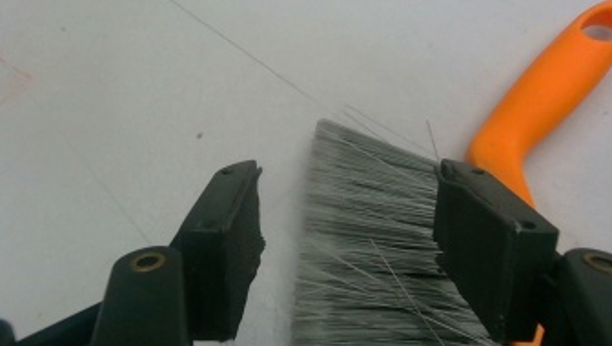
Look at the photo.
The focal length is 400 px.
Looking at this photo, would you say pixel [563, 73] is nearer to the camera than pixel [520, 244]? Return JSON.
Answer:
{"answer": false}
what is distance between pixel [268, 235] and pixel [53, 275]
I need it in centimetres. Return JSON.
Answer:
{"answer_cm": 8.5}
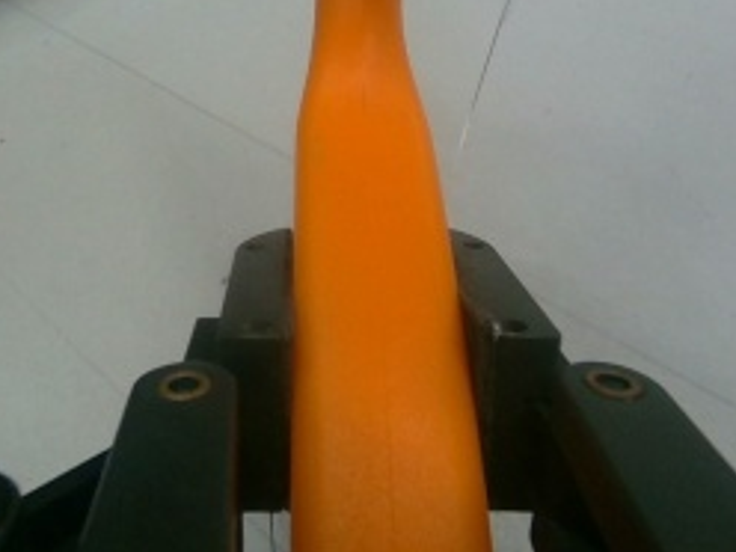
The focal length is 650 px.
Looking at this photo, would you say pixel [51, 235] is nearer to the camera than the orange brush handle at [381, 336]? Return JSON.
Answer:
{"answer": false}
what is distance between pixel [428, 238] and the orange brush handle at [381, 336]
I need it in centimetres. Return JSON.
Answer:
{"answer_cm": 1.7}
